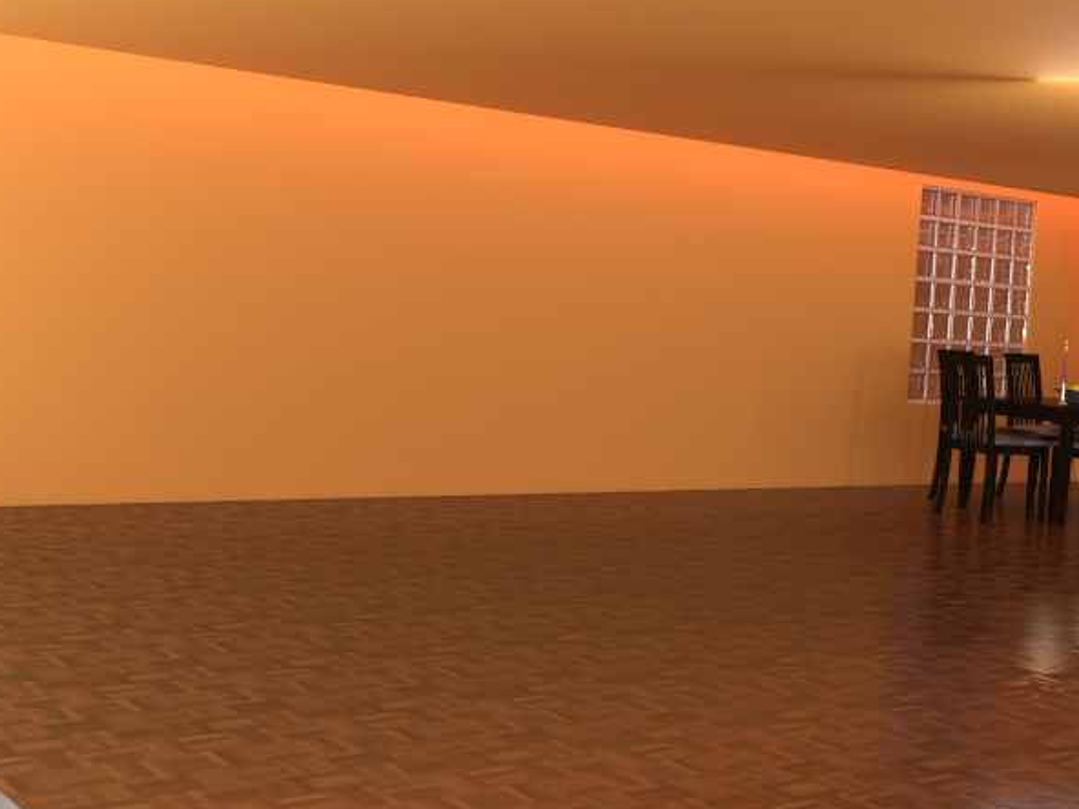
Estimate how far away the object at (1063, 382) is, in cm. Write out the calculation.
Endpoints: (1066, 342), (1062, 403)
Physical size ≈ 30.9 cm
Size in pixels = √((1066 − 1062)² + (403 − 342)²) = 61 px
Focal length ≈ 1620 px
Depth = focal length × physical size ÷ size in pixels = 1620 × 30.9 ÷ 61 = 820.6 cm
